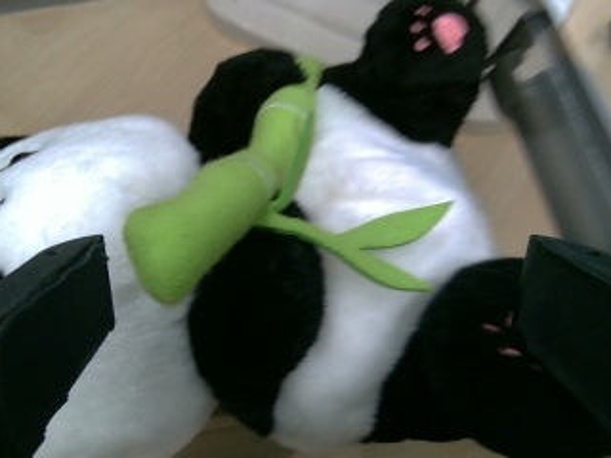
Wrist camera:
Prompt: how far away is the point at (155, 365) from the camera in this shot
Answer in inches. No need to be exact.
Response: 5

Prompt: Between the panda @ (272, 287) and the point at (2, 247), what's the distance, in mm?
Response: 74

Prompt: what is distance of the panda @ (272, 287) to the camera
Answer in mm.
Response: 127

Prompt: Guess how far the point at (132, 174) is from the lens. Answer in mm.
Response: 124

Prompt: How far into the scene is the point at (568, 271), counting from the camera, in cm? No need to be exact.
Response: 8

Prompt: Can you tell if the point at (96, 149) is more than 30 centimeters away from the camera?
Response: No

